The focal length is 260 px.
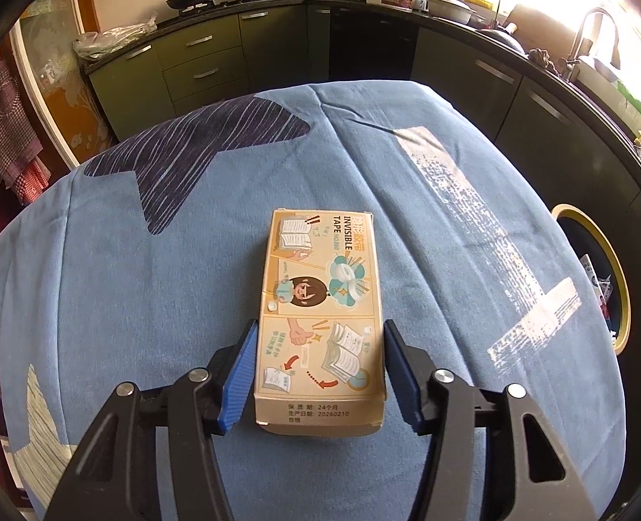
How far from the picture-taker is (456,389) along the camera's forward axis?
65mm

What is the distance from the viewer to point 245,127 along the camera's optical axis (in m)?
0.187

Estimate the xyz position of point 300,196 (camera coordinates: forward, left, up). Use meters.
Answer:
(0.162, 0.013, 0.041)

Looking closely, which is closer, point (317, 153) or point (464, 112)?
point (317, 153)

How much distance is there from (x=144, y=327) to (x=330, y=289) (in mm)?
109

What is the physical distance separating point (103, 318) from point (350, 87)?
0.921 ft

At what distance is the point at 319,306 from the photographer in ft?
0.378

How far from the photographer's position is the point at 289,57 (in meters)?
1.201

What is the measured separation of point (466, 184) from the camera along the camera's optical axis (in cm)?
17.4

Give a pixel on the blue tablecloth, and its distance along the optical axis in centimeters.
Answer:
(154, 282), 13.4 centimeters

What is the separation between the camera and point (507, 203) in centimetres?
16.8

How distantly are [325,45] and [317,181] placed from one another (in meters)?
1.404

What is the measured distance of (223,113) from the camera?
19.0 centimetres

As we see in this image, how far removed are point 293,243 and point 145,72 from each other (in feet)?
5.026

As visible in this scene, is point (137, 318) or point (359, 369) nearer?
point (359, 369)

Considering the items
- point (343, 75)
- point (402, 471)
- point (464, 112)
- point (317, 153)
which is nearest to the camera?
point (402, 471)

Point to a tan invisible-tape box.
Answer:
(321, 319)

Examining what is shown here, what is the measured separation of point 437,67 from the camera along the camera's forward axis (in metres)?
0.593

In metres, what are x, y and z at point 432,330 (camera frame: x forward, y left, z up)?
(0.123, -0.058, -0.037)
